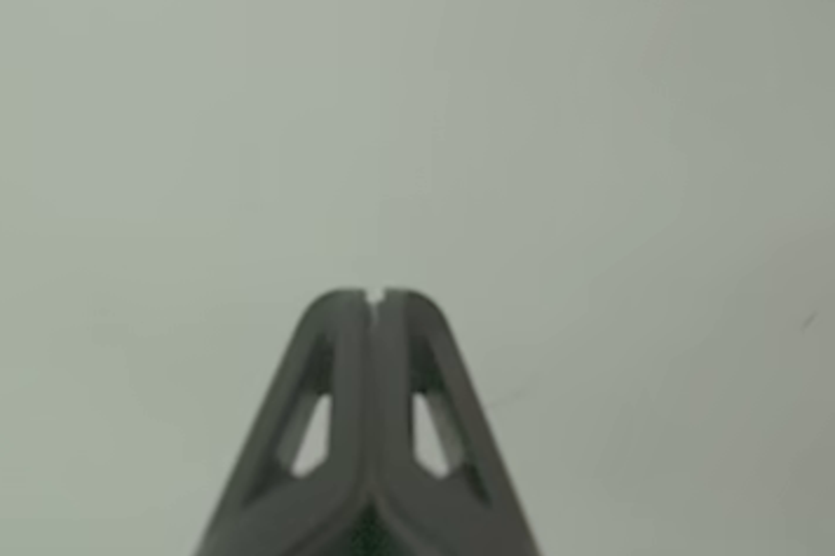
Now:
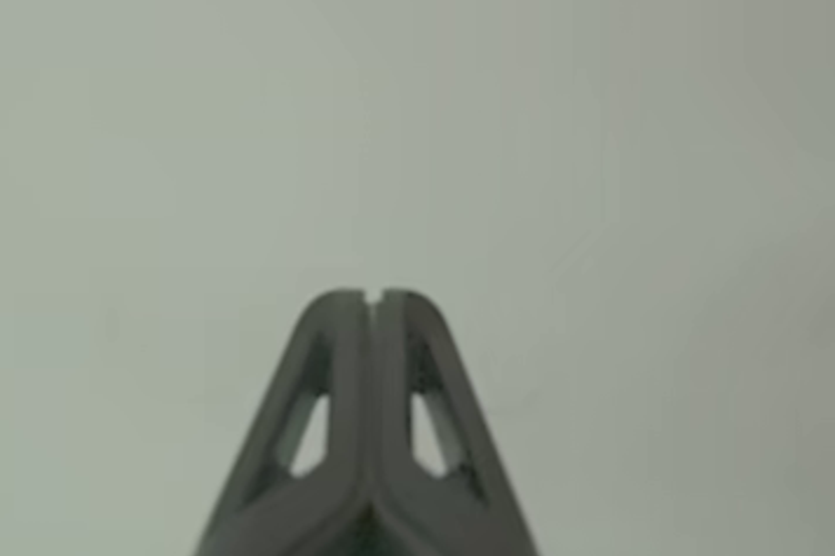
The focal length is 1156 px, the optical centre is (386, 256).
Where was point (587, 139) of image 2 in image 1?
[573, 131]
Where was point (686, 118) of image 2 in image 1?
[672, 109]
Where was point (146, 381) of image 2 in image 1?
[134, 378]
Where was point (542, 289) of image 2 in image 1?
[531, 282]
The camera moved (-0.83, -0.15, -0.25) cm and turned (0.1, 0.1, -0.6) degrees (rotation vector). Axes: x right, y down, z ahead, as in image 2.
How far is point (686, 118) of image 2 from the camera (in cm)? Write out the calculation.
Match in image 1: (672, 109)
Lens distortion: small
Corrected for the turn = (672, 109) rotated by (-0.1, -0.1, 0.6) degrees = (671, 114)
Parallax in x = 671 − 686 = -15 px
Pixels from centre = 671 − 386 = 285 px
Depth = (focal length × move right − pixels from centre × move ahead) / parallax = (1156 × (-0.83) − 285 × (-0.25)) / (-15) = (-959.48 − (-71.25)) / (-15) = -888.23 / (-15) = 59.2 cm
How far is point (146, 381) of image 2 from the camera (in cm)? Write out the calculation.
Match in image 1: (134, 378)
Lens distortion: small
Corrected for the turn = (134, 378) rotated by (-0.1, -0.1, 0.6) degrees = (131, 377)
Parallax in x = 131 − 146 = -15 px
Pixels from centre = 131 − 386 = -255 px
Depth = (focal length × move right − pixels from centre × move ahead) / parallax = (1156 × (-0.83) − (-255) × (-0.25)) / (-15) = (-959.48 − 63.75) / (-15) = -1023.23 / (-15) = 68.2 cm
